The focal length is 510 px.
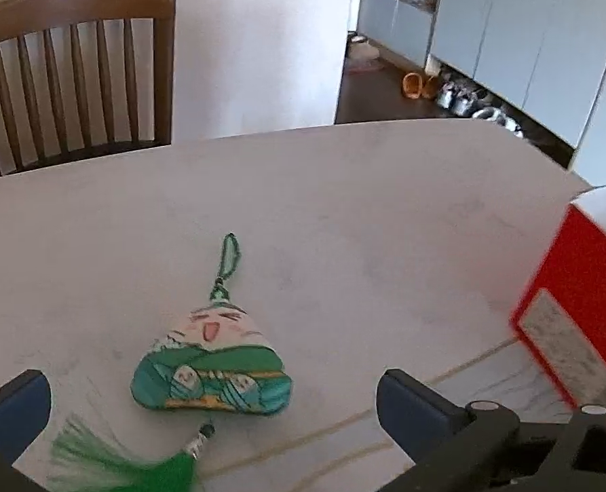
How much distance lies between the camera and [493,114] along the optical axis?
2.31 metres

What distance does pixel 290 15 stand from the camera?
3.887 ft

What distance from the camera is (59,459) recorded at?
0.750 ft

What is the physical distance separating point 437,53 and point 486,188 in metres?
2.34

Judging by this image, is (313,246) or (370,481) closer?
(370,481)

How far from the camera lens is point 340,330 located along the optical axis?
330 mm

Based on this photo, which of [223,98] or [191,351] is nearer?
[191,351]

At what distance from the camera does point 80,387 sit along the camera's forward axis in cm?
26.5

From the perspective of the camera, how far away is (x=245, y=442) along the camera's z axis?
259mm

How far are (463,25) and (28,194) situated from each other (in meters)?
2.47

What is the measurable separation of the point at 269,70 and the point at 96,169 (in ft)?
3.04

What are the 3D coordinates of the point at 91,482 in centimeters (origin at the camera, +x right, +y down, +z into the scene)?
(-10.4, 12.2, 22.4)

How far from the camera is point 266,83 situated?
127.9 centimetres

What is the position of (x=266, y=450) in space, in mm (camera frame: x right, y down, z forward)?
(-17, 109, 258)

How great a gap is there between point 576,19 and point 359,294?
2077 millimetres

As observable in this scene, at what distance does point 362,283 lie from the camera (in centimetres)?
36.5

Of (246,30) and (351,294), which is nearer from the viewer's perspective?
(351,294)
